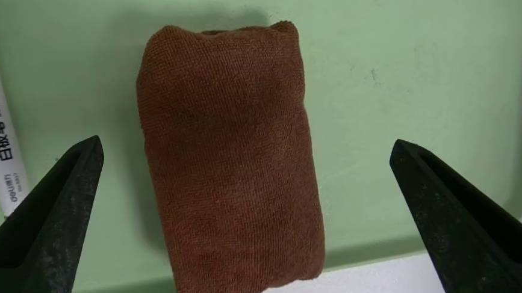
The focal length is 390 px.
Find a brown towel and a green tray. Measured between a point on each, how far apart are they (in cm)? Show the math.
Brown towel: at (220, 84), depth ≈ 16.1 cm
Green tray: at (421, 16), depth ≈ 22.6 cm
Difference across the image ≈ 13.0 cm
Depth difference = 22.6 − 16.1 = 6.5 cm
Total distance = √(difference across the image² + depth difference²) = √(13.0² + 6.5²) = 14.5 cm
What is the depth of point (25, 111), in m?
0.20
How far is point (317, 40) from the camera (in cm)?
21.7
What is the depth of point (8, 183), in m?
0.19
